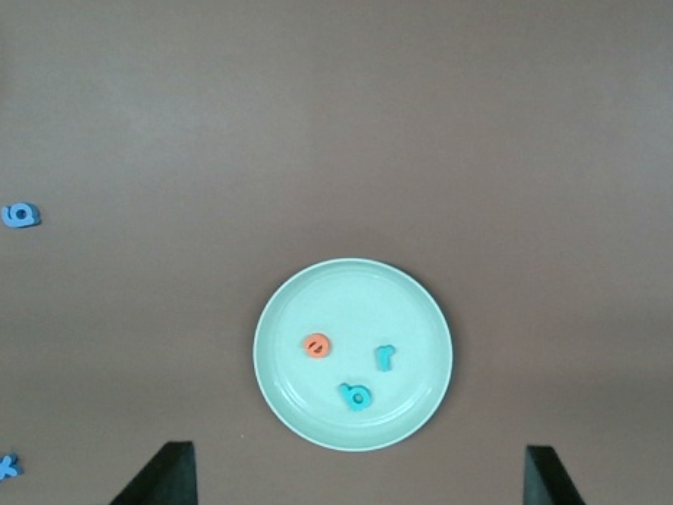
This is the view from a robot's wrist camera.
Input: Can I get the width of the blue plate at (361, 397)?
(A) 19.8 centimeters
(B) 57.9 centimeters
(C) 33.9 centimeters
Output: A
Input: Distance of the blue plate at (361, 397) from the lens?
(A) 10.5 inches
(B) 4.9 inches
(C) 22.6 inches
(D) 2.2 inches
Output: C
